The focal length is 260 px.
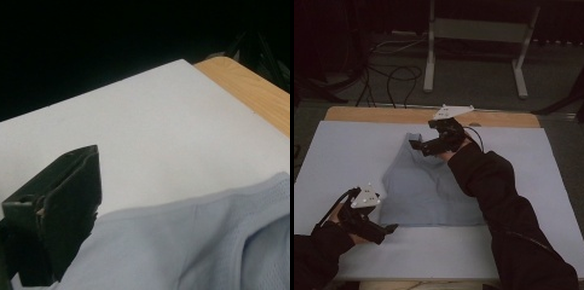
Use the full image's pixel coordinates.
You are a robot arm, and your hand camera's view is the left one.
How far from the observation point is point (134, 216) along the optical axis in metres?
0.271

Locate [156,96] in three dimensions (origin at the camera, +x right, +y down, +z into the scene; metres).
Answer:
(0.020, -0.078, 0.420)

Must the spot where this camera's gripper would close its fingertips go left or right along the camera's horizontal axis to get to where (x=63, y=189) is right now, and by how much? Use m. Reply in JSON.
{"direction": "left", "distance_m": 0.047}

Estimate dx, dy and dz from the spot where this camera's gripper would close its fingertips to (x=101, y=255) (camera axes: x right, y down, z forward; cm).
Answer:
(-6.4, 9.5, 13.9)

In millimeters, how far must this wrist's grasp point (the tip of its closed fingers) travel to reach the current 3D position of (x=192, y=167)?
198

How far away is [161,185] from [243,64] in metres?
1.383

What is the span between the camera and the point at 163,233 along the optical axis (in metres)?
0.250

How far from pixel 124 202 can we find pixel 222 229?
0.361 ft

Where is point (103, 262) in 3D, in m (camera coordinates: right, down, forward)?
(-0.036, 0.106, 0.243)

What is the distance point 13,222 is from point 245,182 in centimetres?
25.4

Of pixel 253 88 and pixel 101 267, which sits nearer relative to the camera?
pixel 101 267

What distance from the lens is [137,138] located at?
0.356 metres

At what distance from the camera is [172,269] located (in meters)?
0.223

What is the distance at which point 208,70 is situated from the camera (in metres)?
0.491

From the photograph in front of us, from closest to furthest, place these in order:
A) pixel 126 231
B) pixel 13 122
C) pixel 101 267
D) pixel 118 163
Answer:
pixel 101 267 → pixel 126 231 → pixel 118 163 → pixel 13 122

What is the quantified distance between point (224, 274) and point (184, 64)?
1.235 ft

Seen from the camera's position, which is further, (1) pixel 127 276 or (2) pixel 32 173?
(2) pixel 32 173

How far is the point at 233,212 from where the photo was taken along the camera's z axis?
0.234 m

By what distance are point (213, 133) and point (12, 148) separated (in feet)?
0.880

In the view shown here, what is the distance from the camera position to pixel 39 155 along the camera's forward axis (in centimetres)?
36.2

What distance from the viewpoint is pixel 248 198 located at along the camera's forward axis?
0.241m

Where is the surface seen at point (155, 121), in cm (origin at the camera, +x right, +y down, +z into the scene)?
(1.6, -3.3, 37.6)

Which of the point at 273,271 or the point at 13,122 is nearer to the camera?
the point at 273,271

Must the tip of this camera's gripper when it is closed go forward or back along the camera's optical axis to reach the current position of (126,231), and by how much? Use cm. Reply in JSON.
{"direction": "forward", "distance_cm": 15.2}

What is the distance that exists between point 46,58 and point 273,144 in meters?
0.634

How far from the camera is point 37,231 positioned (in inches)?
2.56

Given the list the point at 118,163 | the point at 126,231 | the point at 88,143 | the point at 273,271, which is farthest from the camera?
the point at 88,143
